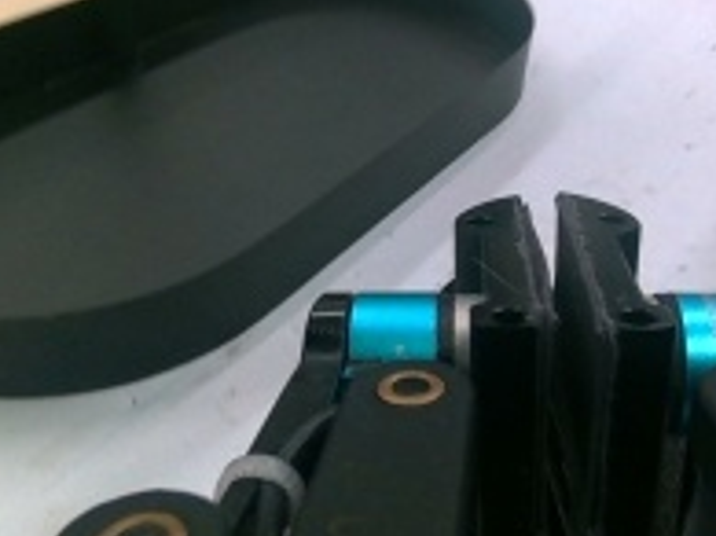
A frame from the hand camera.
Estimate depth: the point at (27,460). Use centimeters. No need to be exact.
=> The range from the camera to the point at (27,460) is 21 cm.
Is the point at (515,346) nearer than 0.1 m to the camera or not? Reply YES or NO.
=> YES.
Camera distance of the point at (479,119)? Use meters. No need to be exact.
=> The point at (479,119) lies at roughly 0.31 m from the camera.
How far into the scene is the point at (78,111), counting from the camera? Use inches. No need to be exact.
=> The depth of the point at (78,111) is 13 in.
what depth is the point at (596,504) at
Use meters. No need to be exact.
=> From where the picture was taken, the point at (596,504) is about 0.08 m away.
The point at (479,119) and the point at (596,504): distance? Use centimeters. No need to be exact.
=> The vector from the point at (479,119) to the point at (596,504) has a length of 25 cm.
